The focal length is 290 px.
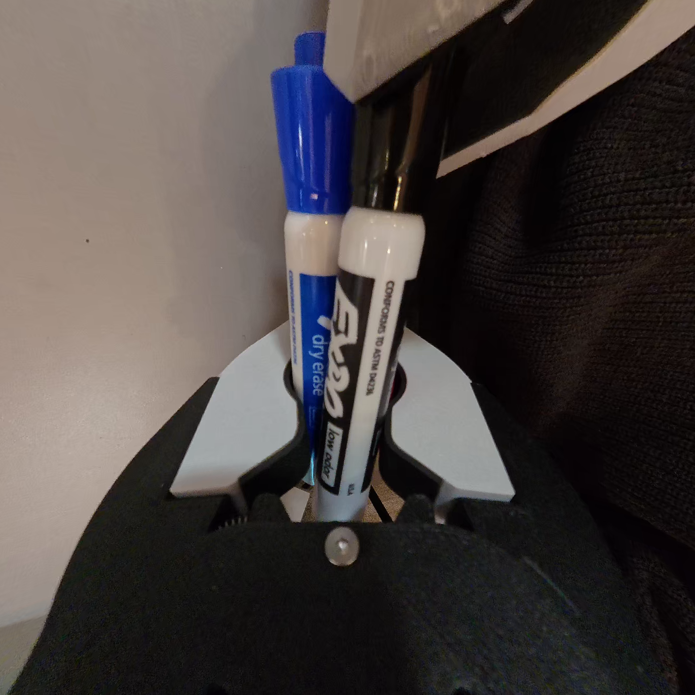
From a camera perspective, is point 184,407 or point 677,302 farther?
point 677,302

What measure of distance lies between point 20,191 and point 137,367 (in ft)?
0.23

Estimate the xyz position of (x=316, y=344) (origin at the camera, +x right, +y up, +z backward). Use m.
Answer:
(-0.008, 0.001, -0.077)

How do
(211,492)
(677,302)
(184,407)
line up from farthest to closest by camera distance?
(677,302) > (184,407) > (211,492)

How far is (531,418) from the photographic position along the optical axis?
22.4 cm

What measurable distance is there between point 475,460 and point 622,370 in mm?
175

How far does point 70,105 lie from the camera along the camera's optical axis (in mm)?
93

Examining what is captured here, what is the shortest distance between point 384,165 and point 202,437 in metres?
0.07

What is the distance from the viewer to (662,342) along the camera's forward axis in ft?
0.52

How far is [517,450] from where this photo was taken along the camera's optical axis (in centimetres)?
7.1

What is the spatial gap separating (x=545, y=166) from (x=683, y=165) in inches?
2.26

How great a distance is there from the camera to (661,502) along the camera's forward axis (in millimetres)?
174

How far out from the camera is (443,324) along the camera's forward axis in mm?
234

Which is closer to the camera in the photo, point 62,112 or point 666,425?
point 62,112

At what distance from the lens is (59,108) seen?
3.63 inches

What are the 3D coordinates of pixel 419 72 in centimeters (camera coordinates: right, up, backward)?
(1.0, 3.9, -4.1)

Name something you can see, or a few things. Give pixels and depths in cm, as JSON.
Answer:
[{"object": "black marker", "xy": [370, 338], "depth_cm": 6.0}, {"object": "blue marker", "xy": [310, 240], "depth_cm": 6.4}]

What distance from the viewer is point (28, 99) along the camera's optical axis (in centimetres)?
8.9
